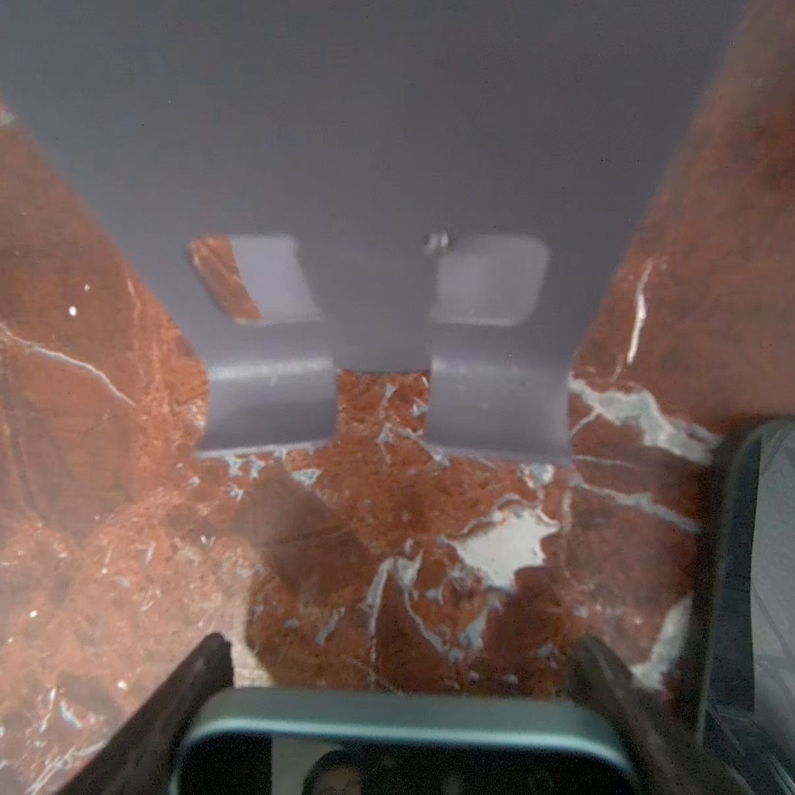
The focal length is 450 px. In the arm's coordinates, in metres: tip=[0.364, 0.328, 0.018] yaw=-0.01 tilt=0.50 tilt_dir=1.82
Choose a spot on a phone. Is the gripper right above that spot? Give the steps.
Phone: pixel (273, 741)
Where the gripper would land: (394, 641)
Error right in the image ≈ -0.012 m
Error up in the image ≈ 0.004 m
Image right, in the arm's axes = (cos(yaw), sin(yaw)) = (cos(-0.01), sin(-0.01)) = (1.000, -0.010)
Image up, in the arm's axes = (-sin(yaw), cos(yaw)) = (0.010, 1.000)
Move = error right × image right + error up × image up = -0.012 × (1.000, -0.010) + 0.004 × (0.010, 1.000) = (-0.012, 0.004) m
New position = tip + move = (0.364, 0.328) + (-0.012, 0.004) = (0.352, 0.332) m
Distance to move = √((-0.012)² + 0.004²) = 0.013 m
Lined up (within 0.02 m)? 0.013 < 0.02, so yes
